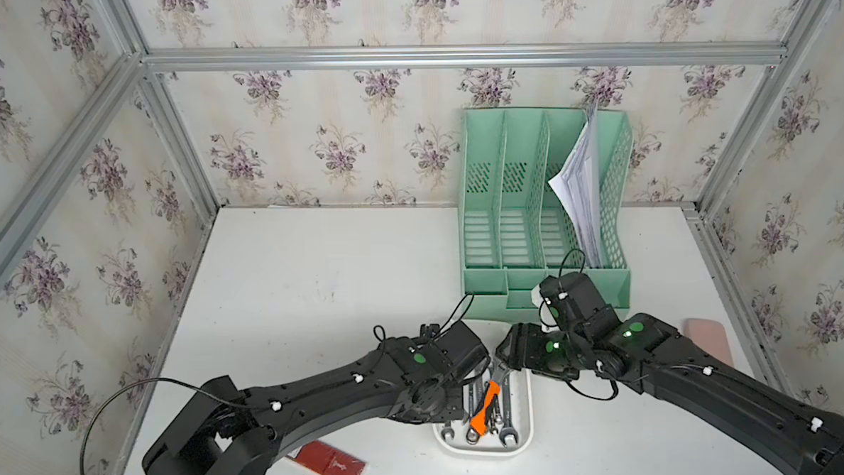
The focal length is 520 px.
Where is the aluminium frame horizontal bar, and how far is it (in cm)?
(237, 52), 97.4 cm
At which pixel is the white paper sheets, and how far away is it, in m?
(576, 179), 0.909 m
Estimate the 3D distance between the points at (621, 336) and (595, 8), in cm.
64.0
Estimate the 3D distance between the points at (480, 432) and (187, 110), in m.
0.864
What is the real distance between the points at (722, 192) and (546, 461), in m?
0.779
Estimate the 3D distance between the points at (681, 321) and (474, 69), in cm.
65.2
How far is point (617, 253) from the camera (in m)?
1.057
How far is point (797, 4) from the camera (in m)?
0.921
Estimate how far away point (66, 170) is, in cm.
74.1
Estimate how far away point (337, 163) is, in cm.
118.5
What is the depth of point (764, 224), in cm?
107.5
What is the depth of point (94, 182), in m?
0.869
